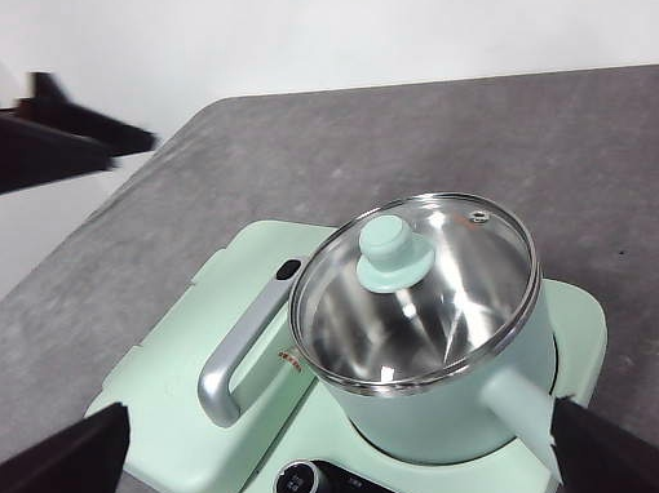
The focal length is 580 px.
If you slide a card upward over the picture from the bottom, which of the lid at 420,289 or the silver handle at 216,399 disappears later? the lid
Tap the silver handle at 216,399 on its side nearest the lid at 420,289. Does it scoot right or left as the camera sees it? left
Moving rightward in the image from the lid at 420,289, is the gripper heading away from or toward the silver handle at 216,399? away from
